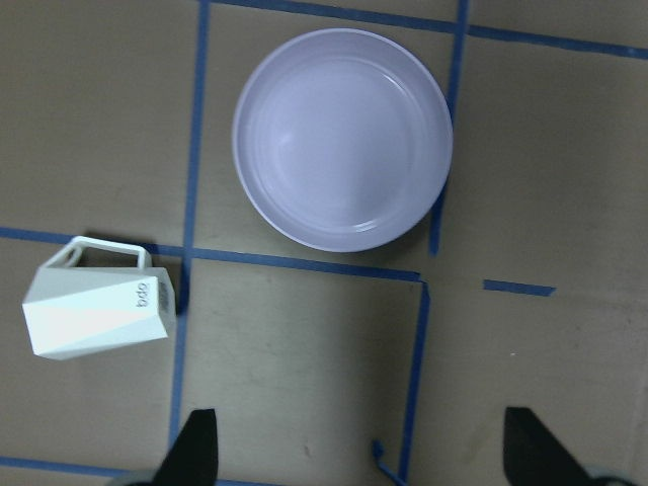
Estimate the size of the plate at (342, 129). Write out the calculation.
Actual size ≈ 20.1 cm
Edges: (342, 28), (342, 251)
Size in the image = 251 - 28 = 223 px
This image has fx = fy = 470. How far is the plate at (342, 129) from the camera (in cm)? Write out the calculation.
Distance from the camera = focal length × actual size / size in the image = 470 × 20.1 / 223 = 42.4 cm
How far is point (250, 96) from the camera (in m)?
0.426
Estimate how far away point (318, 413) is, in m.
0.487
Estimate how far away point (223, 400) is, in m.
0.483
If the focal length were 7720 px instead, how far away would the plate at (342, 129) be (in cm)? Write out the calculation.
Distance from the camera = focal length × actual size / size in the image = 7720 × 20.1 / 223 = 695.8 cm
